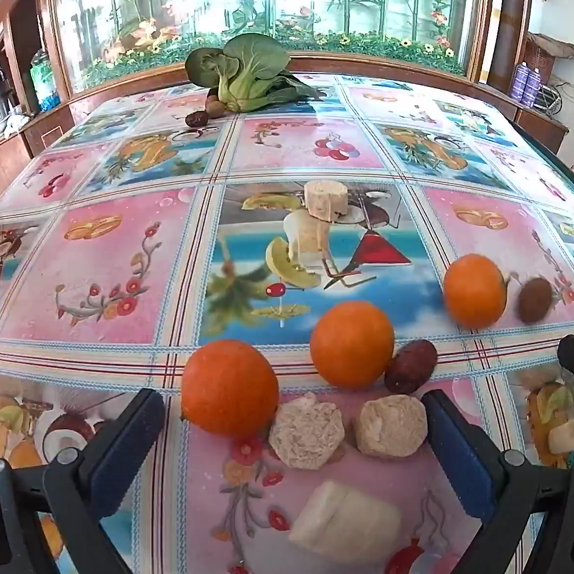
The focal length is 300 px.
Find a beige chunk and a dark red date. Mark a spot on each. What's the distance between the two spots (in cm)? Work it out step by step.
Beige chunk: at (327, 201), depth ~ 15.9 cm
Dark red date: at (410, 366), depth ~ 10.2 cm
Gap across the image ~ 8.4 cm
Depth gap = 15.9 - 10.2 = 5.7 cm
Straight-line distance = sqrt(gap across the image**2 + depth gap**2) = sqrt(8.4**2 + 5.7**2) = 10.2 cm
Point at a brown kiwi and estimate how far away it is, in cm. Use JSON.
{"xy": [535, 299], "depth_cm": 12.7}
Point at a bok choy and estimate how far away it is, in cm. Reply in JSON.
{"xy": [244, 79], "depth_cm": 25.8}
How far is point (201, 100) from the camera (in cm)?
33.5
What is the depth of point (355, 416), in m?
0.106
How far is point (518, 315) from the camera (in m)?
0.132
